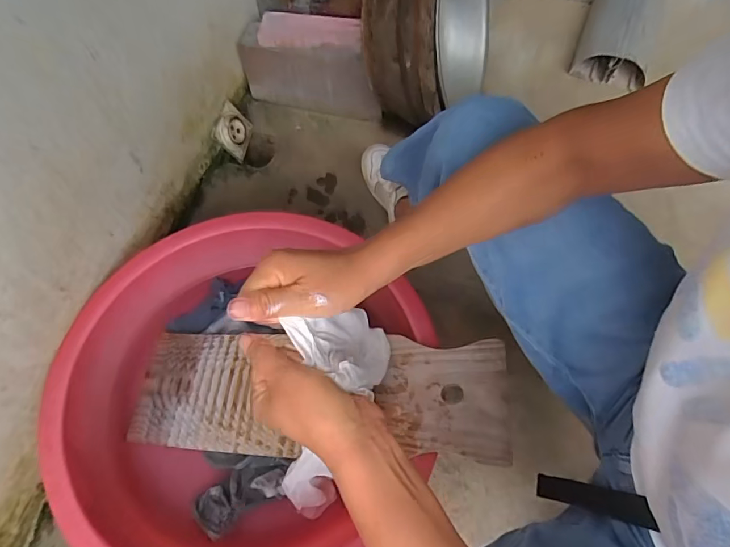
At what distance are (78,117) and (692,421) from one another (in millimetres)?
718

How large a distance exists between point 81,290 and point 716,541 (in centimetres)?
76.4

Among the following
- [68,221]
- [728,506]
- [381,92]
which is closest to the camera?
[728,506]

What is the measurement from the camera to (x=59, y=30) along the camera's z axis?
52.9 centimetres

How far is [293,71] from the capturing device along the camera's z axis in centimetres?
99.0

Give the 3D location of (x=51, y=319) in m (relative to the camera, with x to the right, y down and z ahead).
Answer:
(-0.442, 0.064, 0.634)

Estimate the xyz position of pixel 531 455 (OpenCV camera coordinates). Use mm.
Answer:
(264, 288, 712)

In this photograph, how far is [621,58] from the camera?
103.9 cm

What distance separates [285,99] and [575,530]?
99.1 cm

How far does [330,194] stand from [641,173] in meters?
0.707

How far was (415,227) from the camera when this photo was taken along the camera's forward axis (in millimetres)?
360

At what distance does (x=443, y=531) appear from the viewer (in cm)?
28.3

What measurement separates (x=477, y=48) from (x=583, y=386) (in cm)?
86.4

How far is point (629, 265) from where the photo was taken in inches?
16.77

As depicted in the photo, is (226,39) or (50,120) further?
(226,39)

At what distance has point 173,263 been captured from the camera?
737 millimetres

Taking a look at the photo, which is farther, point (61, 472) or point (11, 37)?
point (61, 472)

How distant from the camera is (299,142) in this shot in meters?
1.026

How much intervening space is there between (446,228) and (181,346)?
569 mm

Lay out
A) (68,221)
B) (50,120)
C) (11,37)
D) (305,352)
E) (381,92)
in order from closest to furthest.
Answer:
(305,352) → (11,37) → (50,120) → (68,221) → (381,92)

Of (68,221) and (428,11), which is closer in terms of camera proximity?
(68,221)

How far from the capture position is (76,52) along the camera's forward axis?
55.9 centimetres

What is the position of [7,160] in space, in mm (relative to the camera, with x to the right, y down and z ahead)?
(-403, -127, 506)
